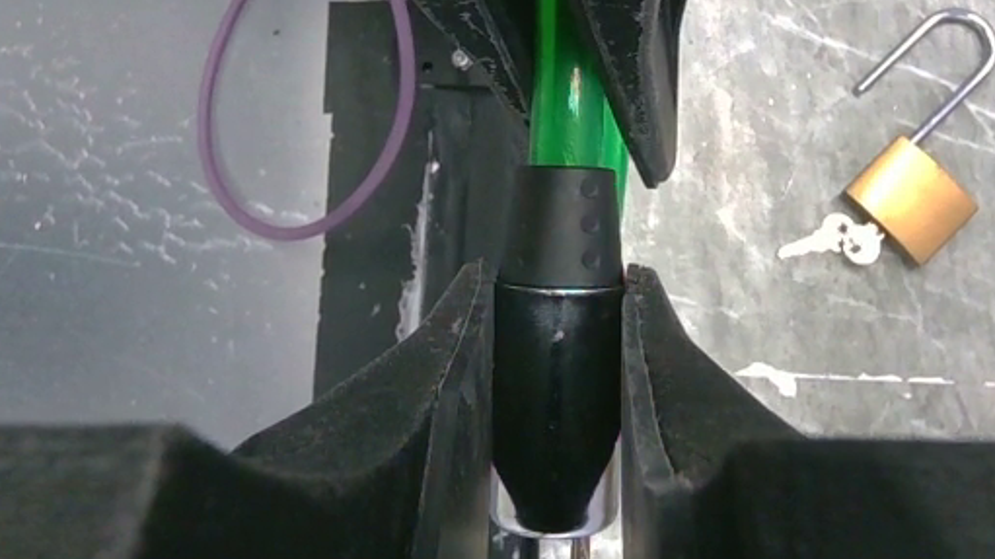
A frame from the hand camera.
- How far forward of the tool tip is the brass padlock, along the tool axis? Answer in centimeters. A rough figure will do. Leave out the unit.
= 20
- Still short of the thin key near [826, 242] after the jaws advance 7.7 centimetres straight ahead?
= Yes
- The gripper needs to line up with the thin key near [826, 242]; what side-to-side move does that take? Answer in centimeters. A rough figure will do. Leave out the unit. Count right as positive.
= +13
